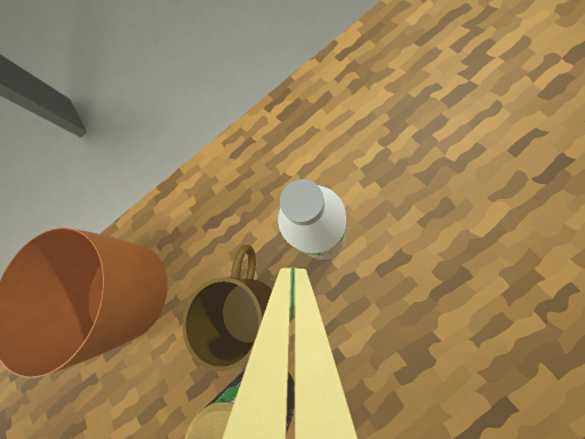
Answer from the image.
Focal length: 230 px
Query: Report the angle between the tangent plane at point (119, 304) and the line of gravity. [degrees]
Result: around 2 degrees
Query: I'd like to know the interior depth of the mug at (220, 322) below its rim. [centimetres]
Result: around 7.2 centimetres
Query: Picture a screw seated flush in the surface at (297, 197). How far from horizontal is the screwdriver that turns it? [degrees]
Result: around 90 degrees
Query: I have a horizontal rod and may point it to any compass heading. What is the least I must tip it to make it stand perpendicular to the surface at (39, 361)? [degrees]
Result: around 2 degrees
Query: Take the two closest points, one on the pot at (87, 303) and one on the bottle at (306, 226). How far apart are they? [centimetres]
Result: around 19.7 centimetres
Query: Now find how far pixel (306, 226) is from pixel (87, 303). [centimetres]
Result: around 39.4 centimetres
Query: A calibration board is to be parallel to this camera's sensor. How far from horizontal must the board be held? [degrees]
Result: around 18 degrees
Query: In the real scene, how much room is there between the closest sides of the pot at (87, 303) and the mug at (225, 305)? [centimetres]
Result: around 7.7 centimetres
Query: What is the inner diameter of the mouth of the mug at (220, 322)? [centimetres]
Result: around 8.0 centimetres
